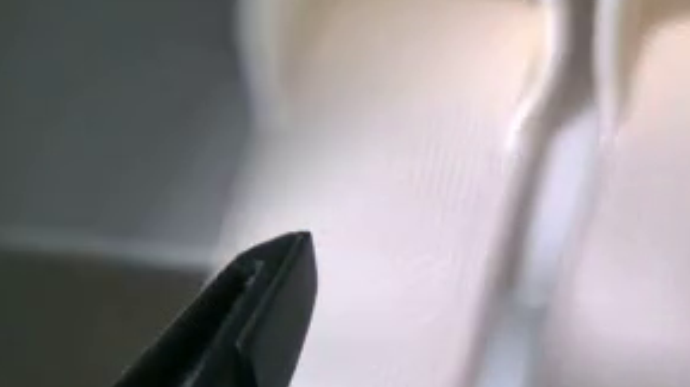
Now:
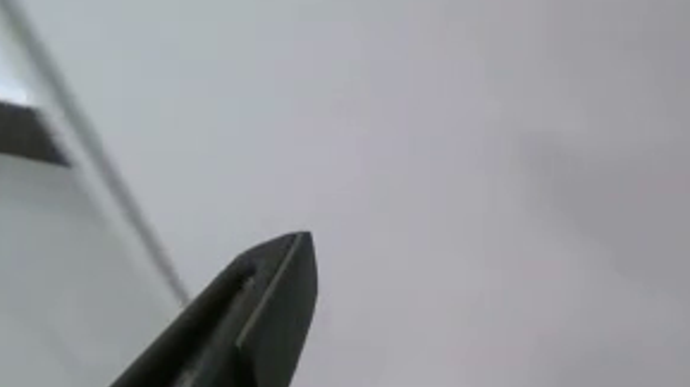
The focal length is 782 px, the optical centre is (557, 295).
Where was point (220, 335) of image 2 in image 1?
on the gripper
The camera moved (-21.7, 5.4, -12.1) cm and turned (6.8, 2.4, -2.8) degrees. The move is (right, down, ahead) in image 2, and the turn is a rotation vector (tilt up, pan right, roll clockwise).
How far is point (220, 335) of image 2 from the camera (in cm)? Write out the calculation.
Same point in image 1: it moves with the camera, so can't triangulate
Depth by eye ~ 9.6 cm
